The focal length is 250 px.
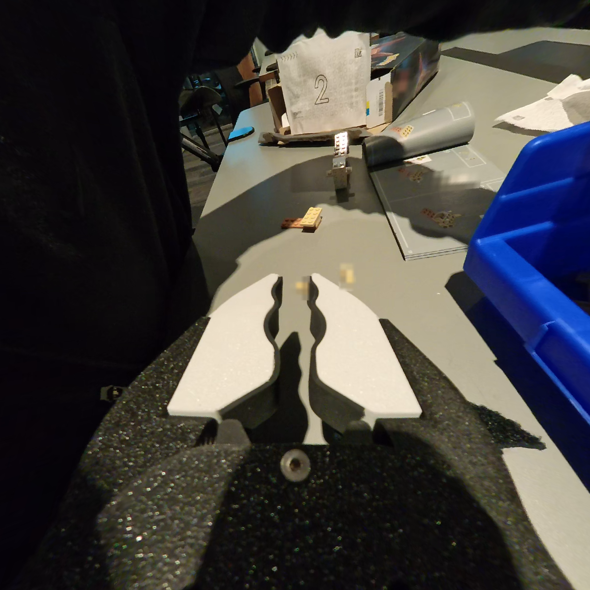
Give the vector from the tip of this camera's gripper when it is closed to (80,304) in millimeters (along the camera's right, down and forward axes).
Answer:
(-133, 16, 10)

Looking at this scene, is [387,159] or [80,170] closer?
[80,170]

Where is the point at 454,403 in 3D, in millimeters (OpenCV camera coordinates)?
(42, 29, 66)

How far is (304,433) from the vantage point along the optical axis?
0.155 metres

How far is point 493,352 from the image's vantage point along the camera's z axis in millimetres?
158

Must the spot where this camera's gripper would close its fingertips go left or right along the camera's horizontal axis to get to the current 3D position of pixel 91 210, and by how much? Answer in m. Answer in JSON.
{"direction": "left", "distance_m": 0.128}

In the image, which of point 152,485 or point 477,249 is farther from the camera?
point 477,249

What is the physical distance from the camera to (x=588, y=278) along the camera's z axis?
166mm

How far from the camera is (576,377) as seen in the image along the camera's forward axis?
108 millimetres

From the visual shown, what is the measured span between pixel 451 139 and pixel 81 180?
0.382 m

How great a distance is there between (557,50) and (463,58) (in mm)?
170

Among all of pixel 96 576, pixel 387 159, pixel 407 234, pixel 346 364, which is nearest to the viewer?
pixel 96 576

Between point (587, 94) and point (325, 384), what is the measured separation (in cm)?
42.8

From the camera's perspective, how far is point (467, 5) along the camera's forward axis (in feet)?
0.471

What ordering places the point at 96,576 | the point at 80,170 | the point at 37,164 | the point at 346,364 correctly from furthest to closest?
1. the point at 80,170
2. the point at 37,164
3. the point at 346,364
4. the point at 96,576

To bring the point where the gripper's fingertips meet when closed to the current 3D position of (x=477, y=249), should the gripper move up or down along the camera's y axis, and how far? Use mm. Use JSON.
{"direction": "up", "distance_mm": 18}

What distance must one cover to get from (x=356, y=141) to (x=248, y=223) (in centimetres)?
25.0

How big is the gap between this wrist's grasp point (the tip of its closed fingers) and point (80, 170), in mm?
142

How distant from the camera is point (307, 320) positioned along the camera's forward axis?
0.209m

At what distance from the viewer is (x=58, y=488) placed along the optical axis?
0.150 metres

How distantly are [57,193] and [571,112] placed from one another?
1.625ft

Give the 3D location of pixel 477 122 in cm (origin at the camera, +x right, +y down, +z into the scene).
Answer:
(26.3, -24.8, 35.6)

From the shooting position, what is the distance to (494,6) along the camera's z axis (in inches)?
5.40

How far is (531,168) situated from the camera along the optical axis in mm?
123

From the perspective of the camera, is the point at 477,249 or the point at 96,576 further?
the point at 477,249

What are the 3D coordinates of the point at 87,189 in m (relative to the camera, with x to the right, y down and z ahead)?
(-0.127, -0.064, 0.152)

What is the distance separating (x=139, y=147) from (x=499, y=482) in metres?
0.269
